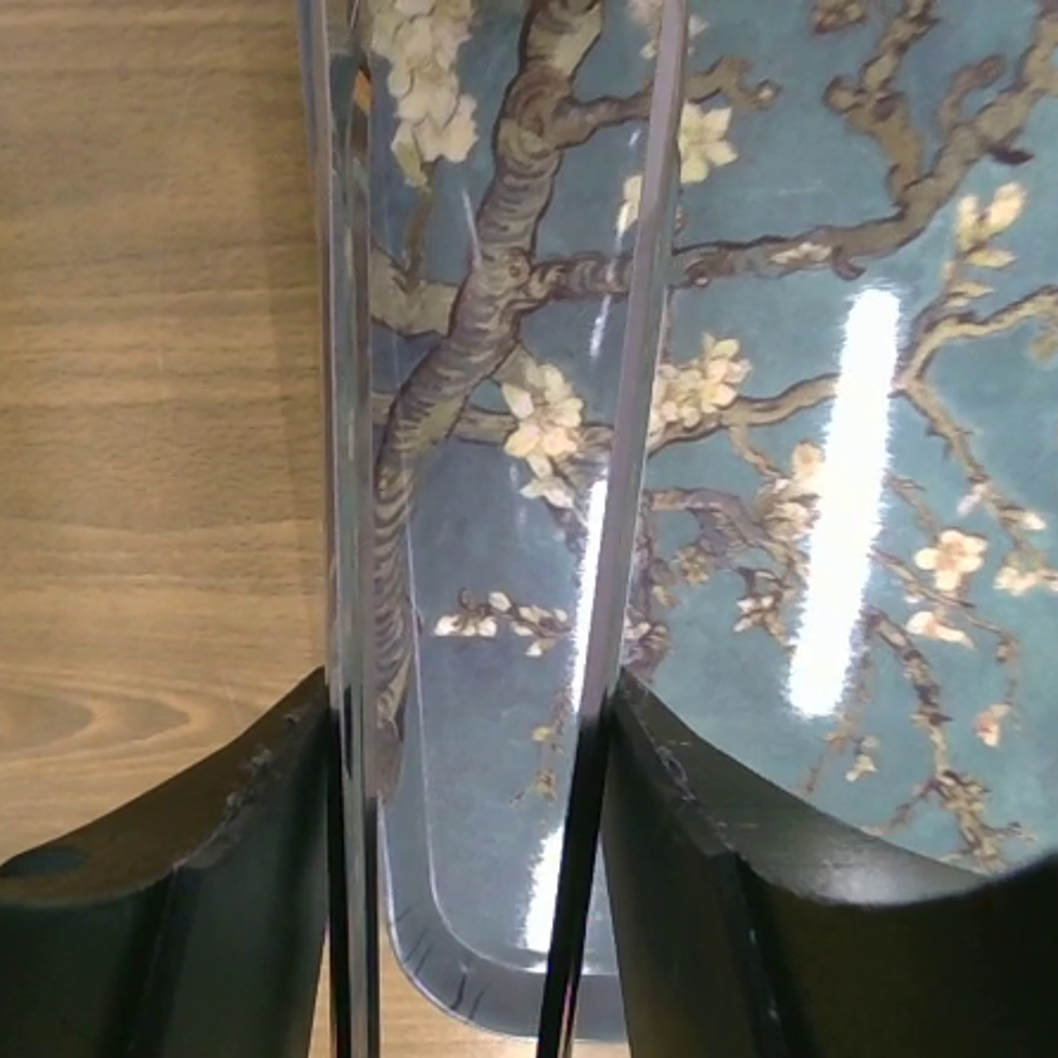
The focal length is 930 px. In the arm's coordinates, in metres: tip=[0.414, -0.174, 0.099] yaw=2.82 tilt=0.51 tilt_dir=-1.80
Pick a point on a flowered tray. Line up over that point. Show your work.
Flowered tray: pixel (938, 515)
Spot straight below the gripper: (488, 524)
Gap right in the picture ≈ 0.106 m
Gap up in the picture ≈ 0.005 m
Picture right, in the arm's axes = (cos(yaw), sin(yaw)) = (cos(2.82), sin(2.82)) = (-0.949, 0.316)
Picture up, in the arm's axes = (-sin(yaw), cos(yaw)) = (-0.316, -0.949)
Move = gap right × picture right + gap up × picture up = 0.106 × (-0.949, 0.316) + 0.005 × (-0.316, -0.949) = (-0.102, 0.029) m
Goal = tip + move = (0.414, -0.174) + (-0.102, 0.029) = (0.312, -0.145) m
Distance to move = √((-0.102)² + 0.029²) = 0.106 m
Already lined up (within 0.02 m)? 0.106 ≥ 0.02, so no
